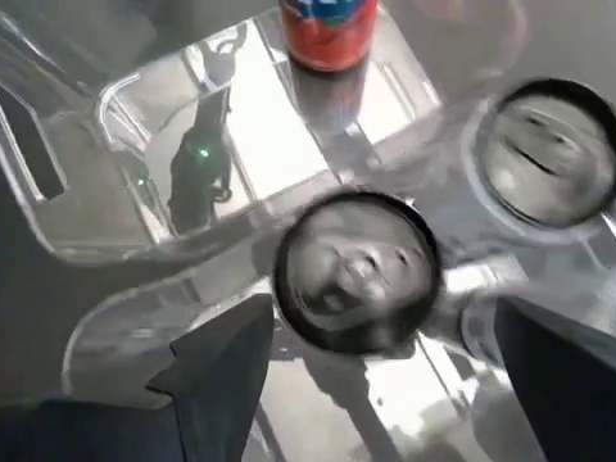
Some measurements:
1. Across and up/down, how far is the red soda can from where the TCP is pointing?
Left 2.2 cm / up 8.6 cm
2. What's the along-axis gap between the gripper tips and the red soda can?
19.6 cm
